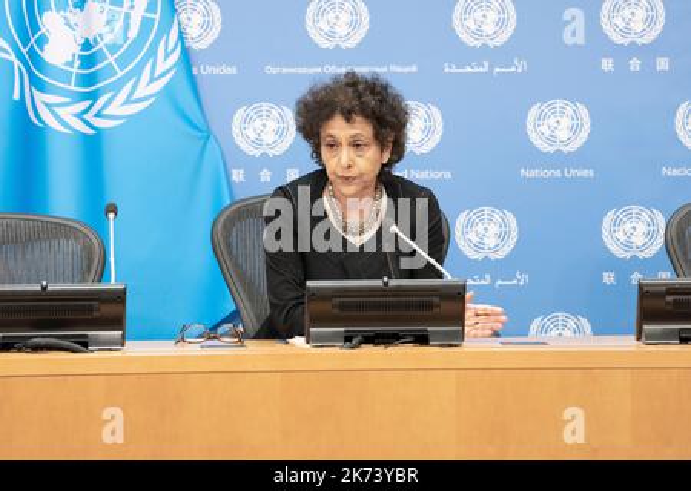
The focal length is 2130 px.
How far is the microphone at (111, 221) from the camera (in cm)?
509.8
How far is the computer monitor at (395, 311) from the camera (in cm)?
427.3
